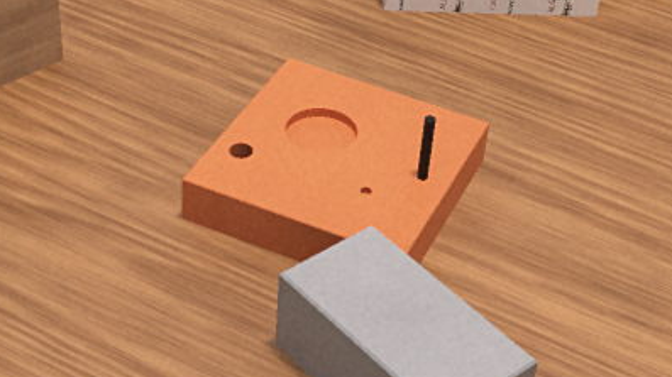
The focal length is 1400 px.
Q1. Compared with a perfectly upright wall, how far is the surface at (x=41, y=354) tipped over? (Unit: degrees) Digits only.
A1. 90

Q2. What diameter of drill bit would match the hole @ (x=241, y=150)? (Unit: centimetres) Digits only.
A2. 1.0

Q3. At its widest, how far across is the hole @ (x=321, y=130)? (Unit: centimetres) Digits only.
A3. 3.0

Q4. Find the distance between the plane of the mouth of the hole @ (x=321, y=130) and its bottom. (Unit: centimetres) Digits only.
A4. 0.4

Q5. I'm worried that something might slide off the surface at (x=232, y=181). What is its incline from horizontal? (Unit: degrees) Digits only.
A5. 0

